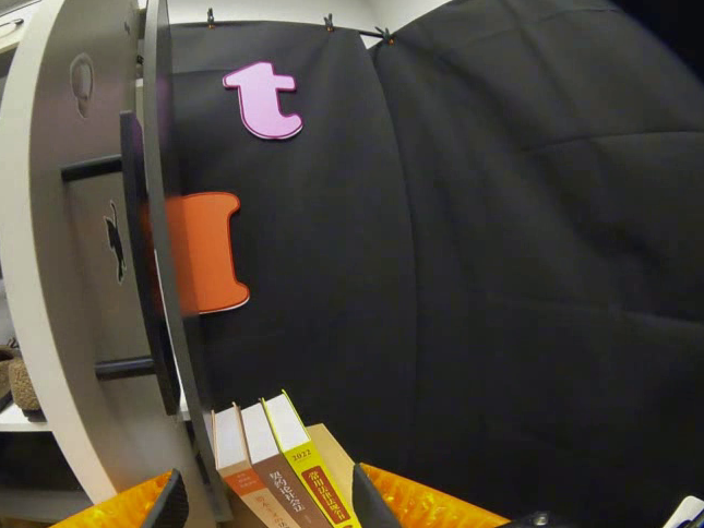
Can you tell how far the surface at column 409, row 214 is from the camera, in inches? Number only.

38.4

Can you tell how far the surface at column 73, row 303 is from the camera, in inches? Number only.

4.1

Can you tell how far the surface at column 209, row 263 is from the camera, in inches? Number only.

29.7

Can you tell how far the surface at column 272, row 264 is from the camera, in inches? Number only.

32.6

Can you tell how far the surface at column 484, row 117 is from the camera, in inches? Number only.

31.2

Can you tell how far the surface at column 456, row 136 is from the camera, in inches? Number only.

33.8

